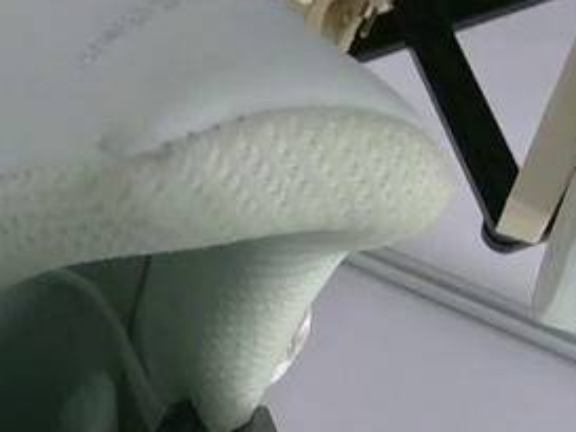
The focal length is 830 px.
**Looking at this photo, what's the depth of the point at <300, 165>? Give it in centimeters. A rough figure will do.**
The camera is 9 cm from the point at <300, 165>.

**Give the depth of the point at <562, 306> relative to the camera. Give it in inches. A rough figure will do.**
13 in, roughly.

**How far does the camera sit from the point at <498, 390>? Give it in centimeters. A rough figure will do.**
The depth is 87 cm.

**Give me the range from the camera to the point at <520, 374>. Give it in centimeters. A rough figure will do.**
Its depth is about 88 cm.

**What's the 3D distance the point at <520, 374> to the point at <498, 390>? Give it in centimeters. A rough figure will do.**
Close to 3 cm.

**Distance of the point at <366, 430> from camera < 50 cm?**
No.

